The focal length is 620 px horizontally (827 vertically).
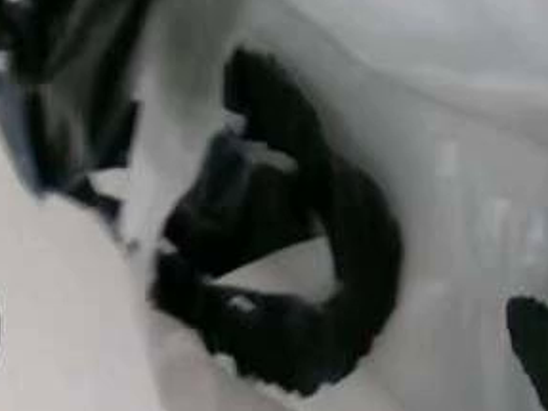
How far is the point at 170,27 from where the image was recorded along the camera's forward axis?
0.138 m

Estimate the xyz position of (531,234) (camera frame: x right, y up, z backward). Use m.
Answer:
(0.052, -0.005, -0.135)

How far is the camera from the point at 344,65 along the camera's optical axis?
0.432 ft

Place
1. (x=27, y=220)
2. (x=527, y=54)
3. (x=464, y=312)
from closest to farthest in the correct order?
1. (x=527, y=54)
2. (x=464, y=312)
3. (x=27, y=220)

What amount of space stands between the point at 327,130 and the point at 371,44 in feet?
0.056

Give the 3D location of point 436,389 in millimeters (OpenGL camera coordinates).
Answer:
(40, -34, -159)

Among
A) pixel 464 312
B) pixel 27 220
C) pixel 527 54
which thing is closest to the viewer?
pixel 527 54

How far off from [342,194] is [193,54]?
0.040 meters

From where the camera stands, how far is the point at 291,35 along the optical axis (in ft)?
0.434

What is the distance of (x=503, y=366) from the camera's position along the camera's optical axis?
0.150m

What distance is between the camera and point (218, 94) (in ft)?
0.462

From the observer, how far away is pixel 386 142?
136mm

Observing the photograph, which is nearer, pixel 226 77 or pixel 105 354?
pixel 226 77

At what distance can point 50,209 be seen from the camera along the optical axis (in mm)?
174

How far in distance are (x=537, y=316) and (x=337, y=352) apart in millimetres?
45

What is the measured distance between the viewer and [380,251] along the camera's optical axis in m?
0.140

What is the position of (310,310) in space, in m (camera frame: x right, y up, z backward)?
(0.008, -0.018, -0.145)

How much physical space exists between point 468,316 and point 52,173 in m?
0.095

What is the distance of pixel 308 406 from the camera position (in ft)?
0.572

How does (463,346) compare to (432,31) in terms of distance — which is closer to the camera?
(432,31)

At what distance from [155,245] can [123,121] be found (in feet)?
0.152

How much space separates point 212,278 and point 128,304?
44 millimetres

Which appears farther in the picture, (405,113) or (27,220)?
(27,220)
